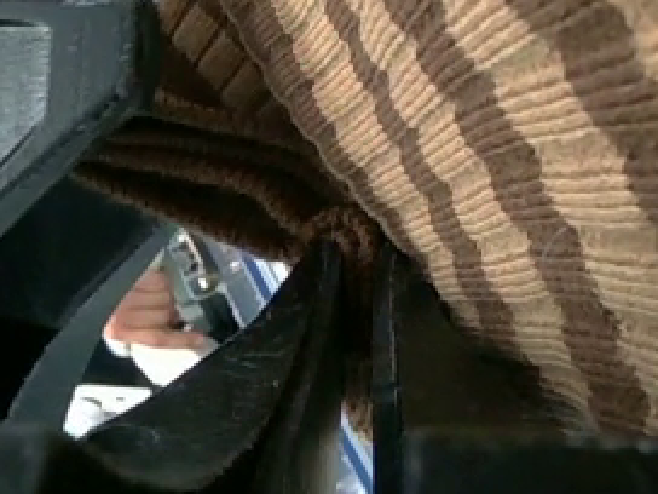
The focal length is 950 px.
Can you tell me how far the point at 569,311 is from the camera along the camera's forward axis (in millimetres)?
95

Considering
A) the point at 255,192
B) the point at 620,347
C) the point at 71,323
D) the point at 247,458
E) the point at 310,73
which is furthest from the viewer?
the point at 71,323

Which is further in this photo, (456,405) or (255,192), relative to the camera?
(255,192)

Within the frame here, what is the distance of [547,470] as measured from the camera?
33 millimetres

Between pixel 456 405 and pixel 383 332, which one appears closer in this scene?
pixel 456 405

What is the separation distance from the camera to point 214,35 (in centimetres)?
14.6

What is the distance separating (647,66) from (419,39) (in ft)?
0.110

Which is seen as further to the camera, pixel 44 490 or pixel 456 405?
pixel 456 405

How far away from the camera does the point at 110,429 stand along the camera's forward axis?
78 millimetres

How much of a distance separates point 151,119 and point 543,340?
0.244 feet

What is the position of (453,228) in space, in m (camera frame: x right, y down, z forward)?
(0.015, -0.002, 0.110)

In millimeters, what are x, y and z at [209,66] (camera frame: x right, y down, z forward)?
(-18, -28, 147)

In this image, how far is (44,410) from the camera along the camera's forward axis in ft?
0.672

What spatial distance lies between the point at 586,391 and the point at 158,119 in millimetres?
79

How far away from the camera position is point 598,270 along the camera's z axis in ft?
0.286

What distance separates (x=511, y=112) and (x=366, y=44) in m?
0.027

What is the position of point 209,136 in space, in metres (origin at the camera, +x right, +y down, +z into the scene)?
(-0.018, -0.017, 0.147)

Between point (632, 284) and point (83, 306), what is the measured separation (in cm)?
11.9

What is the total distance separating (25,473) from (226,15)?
11.6 cm

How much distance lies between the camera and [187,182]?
152mm

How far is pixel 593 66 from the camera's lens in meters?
0.075

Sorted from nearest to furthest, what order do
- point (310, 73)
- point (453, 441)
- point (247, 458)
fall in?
1. point (453, 441)
2. point (247, 458)
3. point (310, 73)

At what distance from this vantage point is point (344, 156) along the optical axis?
0.423ft
